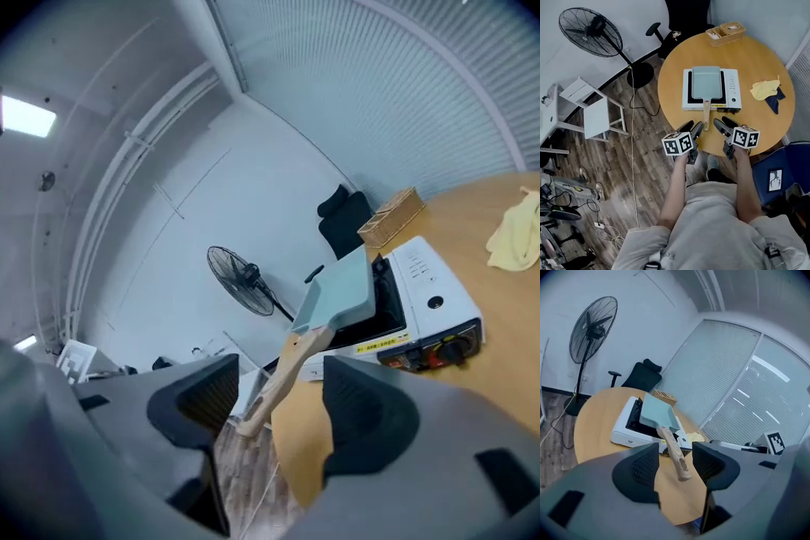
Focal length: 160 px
What's the distance from my viewpoint to point [195, 182] (m)? Format: JSON
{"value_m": 1.52}

Camera-to-point [246, 264] range (m)? Format: JSON
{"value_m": 1.04}

Report the point-to-point distance between point [280, 308] and point [246, 264]. (in m) Format: JSON
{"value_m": 0.53}

Depth to point [218, 218], please. (in m) Format: JSON
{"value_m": 1.55}

Verify: point [212, 305] has smaller depth from the camera than point [280, 308]. Format: JSON
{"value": false}

What's the distance from my viewpoint to point [229, 142] (m)? Format: JSON
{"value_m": 1.40}

From the camera, how far is point [219, 183] (m)? Format: JSON
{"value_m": 1.49}

